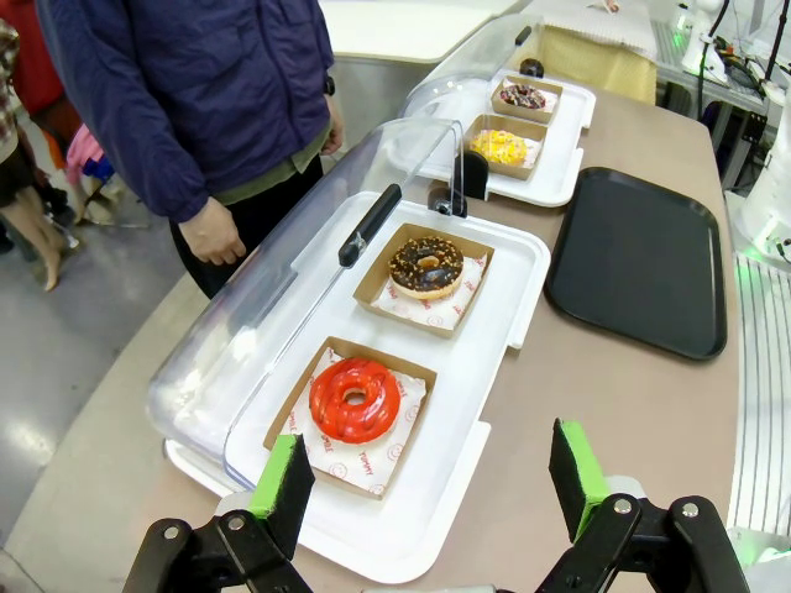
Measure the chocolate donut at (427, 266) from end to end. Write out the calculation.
Actual size: about 9.0 cm
Endpoints: (389, 268), (462, 268)
Size in pixels = 462 - 389 = 73 px
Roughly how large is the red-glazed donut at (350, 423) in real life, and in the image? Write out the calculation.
Actual size: about 8.9 cm
Endpoints: (310, 400), (399, 400)
Size in pixels = 399 - 310 = 89 px
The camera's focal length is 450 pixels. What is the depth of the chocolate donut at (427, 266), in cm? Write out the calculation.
Depth = focal length * actual size / size in pixels = 450 * 9.0 / 73 = 55.5 cm
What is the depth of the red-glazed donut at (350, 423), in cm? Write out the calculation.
Depth = focal length * actual size / size in pixels = 450 * 8.9 / 89 = 45.0 cm
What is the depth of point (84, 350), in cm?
169.5
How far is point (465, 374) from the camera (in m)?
0.481
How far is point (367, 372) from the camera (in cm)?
44.8
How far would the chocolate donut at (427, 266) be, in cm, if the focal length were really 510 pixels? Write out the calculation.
Depth = focal length * actual size / size in pixels = 510 * 9.0 / 73 = 62.9 cm
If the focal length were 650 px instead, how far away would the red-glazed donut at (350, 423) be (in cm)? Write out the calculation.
Depth = focal length * actual size / size in pixels = 650 * 8.9 / 89 = 65.0 cm
